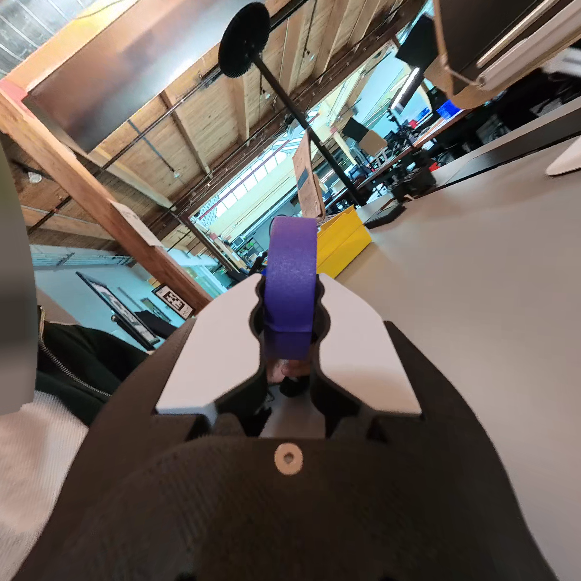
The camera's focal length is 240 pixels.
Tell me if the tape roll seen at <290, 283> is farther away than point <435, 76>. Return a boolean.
False
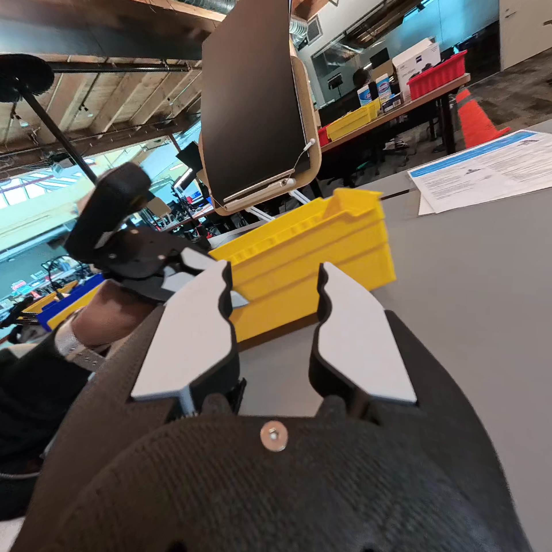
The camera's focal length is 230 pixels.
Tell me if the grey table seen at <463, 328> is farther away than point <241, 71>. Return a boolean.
False
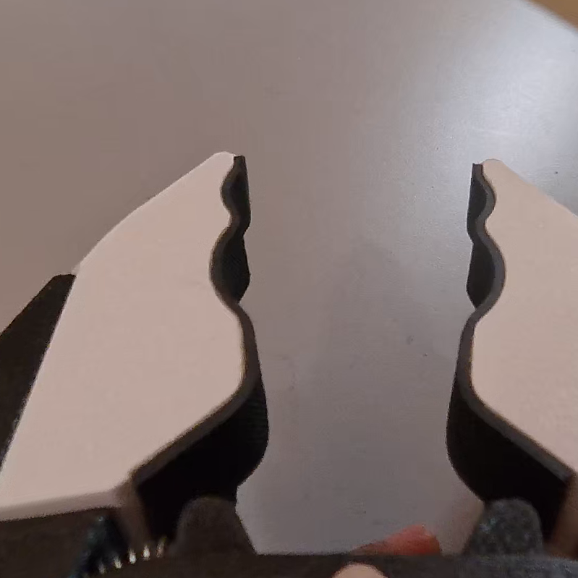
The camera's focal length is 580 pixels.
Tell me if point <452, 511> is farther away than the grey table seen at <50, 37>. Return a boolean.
False
